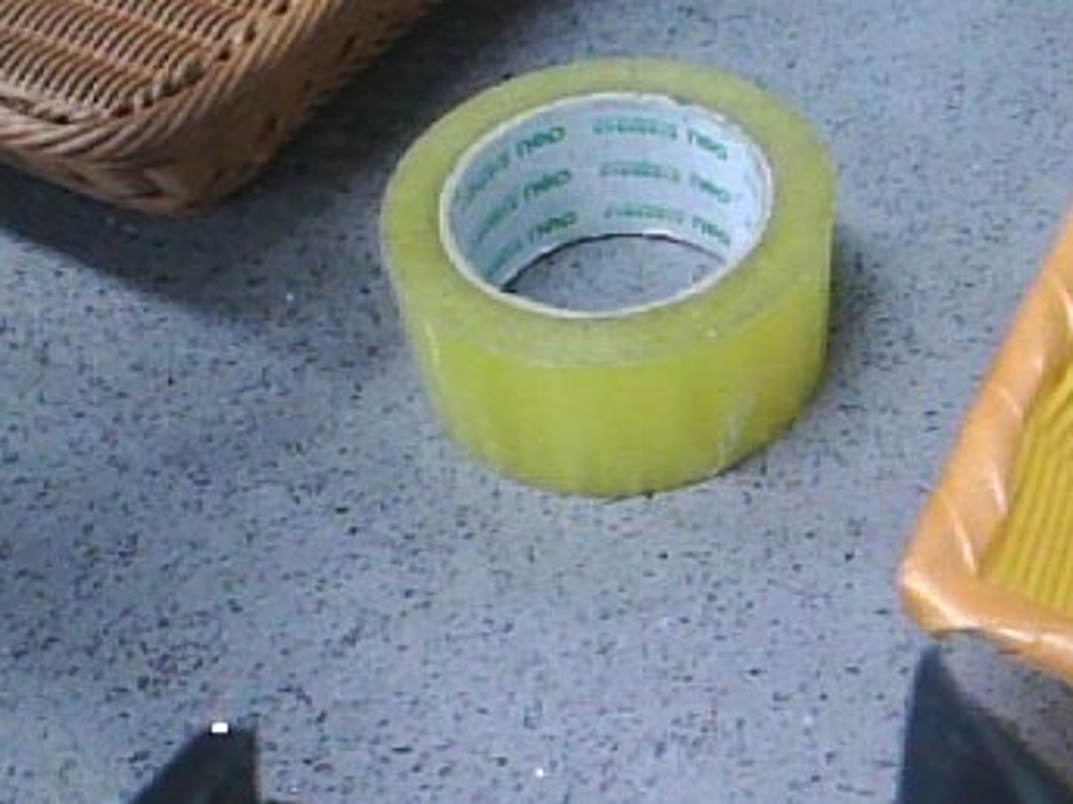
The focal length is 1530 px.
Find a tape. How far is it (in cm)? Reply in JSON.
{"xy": [640, 397], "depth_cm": 34.8}
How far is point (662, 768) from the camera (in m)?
0.33
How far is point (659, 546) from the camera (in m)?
0.36
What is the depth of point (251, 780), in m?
0.10
